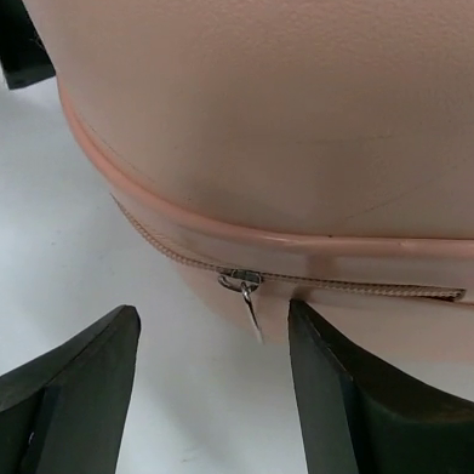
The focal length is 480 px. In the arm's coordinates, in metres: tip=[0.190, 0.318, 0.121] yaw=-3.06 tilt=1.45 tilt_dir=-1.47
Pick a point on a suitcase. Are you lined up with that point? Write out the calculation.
Suitcase: at (371, 140)
Going straight down, the gripper lands at: (213, 313)
Offset right in the picture: about 0.042 m
Offset up in the picture: about 0.000 m
Picture right, in the arm's axes = (cos(yaw), sin(yaw)) = (cos(-3.06), sin(-3.06)) = (-0.997, -0.082)
Picture up, in the arm's axes = (-sin(yaw), cos(yaw)) = (0.082, -0.997)
Move = offset right * picture right + offset up * picture up = 0.042 * (-0.997, -0.082) + 0.000 * (0.082, -0.997) = (-0.042, -0.003) m
Goal = tip + move = (0.190, 0.318) + (-0.042, -0.003) = (0.148, 0.315) m
Distance to move = sqrt((-0.042)^2 + (-0.003)^2) = 0.042 m
Lined up (within 0.02 m)? 0.042 >= 0.02, so no
